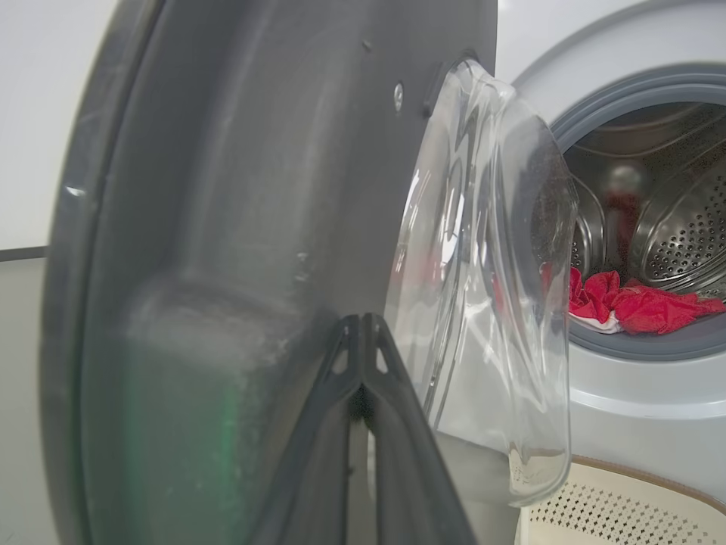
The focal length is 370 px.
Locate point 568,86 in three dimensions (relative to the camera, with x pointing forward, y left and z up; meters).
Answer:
(0.374, -0.215, 0.194)

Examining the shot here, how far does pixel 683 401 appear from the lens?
449mm

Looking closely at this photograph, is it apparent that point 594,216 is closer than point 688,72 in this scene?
No

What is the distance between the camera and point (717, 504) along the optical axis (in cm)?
44.9

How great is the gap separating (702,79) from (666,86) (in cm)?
2.8

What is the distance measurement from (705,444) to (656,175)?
0.45 metres

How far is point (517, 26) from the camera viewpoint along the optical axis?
0.36 metres

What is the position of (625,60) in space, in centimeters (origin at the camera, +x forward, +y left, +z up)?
(34.2, -25.5, 20.6)

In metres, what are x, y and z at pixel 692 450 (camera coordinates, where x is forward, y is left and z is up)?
(0.451, -0.416, -0.225)

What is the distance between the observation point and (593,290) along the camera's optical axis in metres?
0.53

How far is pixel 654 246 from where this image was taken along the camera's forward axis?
2.235 ft

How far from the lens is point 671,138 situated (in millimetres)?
604

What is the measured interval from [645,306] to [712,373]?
102mm

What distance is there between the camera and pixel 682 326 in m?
0.45

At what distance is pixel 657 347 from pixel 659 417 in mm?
93

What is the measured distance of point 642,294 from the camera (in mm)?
487

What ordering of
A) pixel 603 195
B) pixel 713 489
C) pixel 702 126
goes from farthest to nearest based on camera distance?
pixel 603 195 > pixel 702 126 > pixel 713 489

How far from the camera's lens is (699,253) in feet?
2.06

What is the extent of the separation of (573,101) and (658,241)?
1.512ft

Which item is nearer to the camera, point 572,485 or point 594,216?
point 572,485

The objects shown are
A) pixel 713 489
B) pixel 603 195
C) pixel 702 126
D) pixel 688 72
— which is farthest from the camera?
pixel 603 195

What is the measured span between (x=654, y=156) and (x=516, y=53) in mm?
445

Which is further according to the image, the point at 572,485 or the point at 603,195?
the point at 603,195
